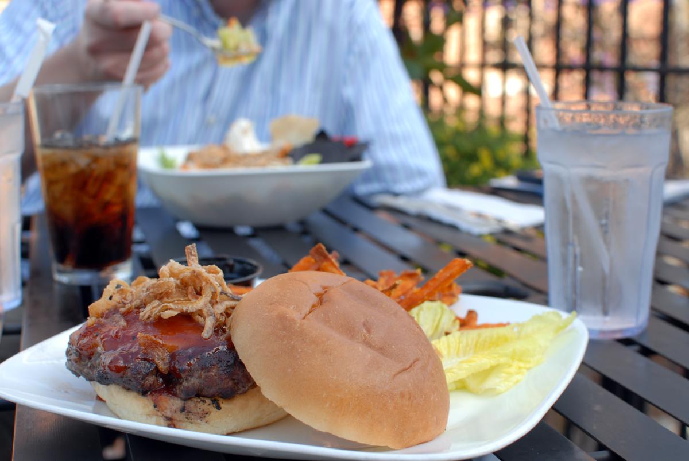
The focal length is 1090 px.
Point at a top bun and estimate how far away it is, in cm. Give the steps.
Position in the image: (342, 358)
Opposite edges: (241, 300), (445, 420)
Size in pixels = sqrt((445 - 241)^2 + (420 - 300)^2) = 237 px
Physical size: about 11.7 cm
Depth = focal length * physical size / size in pixels = 1090 * 11.7 / 237 = 53.8 cm
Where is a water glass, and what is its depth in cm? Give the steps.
Position in the image: (604, 209)
Opposite edges: (602, 103), (604, 337)
Size in pixels = sqrt((604 - 602)^2 + (337 - 103)^2) = 234 px
Physical size: about 15.2 cm
Depth = focal length * physical size / size in pixels = 1090 * 15.2 / 234 = 70.8 cm
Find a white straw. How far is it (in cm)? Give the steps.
Position in the image: (575, 179)
Opposite edges: (519, 37), (607, 272)
Size in pixels = sqrt((607 - 519)^2 + (272 - 37)^2) = 251 px
Physical size: about 16.5 cm
Depth = focal length * physical size / size in pixels = 1090 * 16.5 / 251 = 71.7 cm
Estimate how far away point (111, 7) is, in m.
0.917
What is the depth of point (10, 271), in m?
0.761
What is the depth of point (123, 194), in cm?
82.3
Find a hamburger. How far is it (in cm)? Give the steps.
Position in the image: (262, 357)
Opposite edges: (72, 334), (444, 376)
Size in pixels = sqrt((444 - 72)^2 + (376 - 334)^2) = 374 px
Physical size: about 18.8 cm
Depth = focal length * physical size / size in pixels = 1090 * 18.8 / 374 = 54.8 cm
